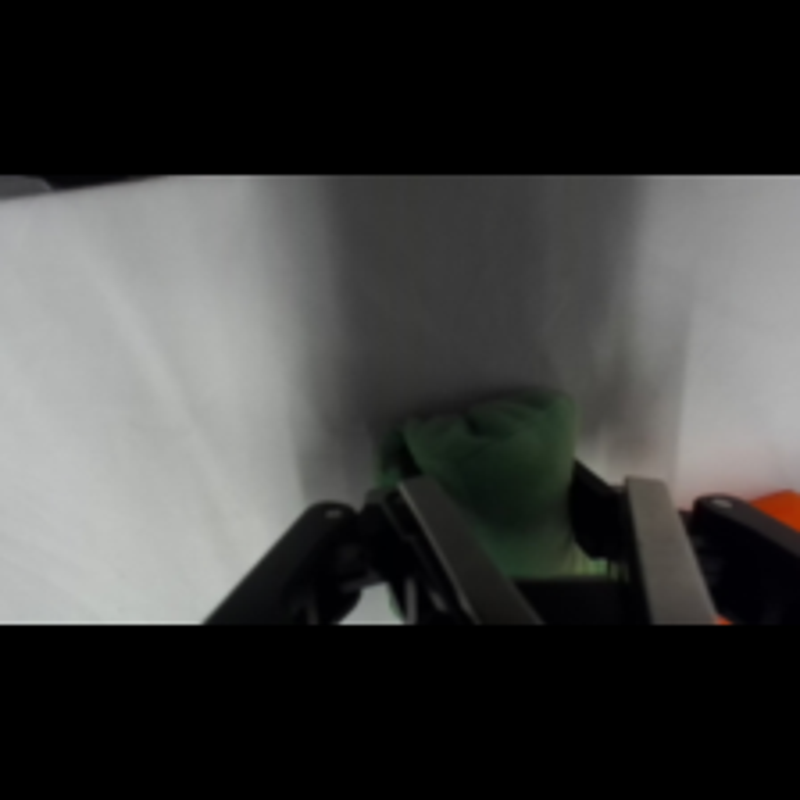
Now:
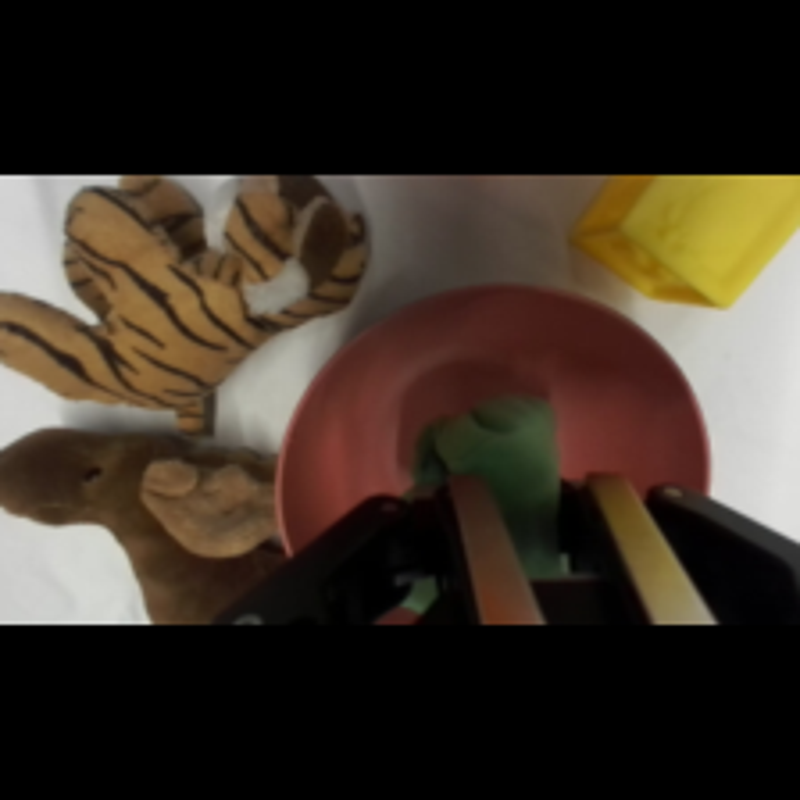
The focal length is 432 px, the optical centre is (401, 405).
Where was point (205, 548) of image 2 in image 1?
out of view
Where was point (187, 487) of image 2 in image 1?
out of view
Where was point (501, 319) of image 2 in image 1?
out of view
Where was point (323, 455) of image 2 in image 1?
out of view
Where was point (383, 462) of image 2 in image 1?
out of view
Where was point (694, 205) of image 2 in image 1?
out of view
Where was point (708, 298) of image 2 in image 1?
out of view
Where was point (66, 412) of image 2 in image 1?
out of view
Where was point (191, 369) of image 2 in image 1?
out of view
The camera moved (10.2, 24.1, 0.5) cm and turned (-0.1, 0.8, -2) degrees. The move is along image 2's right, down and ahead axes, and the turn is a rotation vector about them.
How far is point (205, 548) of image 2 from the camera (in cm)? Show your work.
In image 1: out of view, so can't triangulate
Depth ≈ 18.4 cm
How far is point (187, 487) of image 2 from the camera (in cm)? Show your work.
In image 1: out of view, so can't triangulate
Depth ≈ 18.3 cm
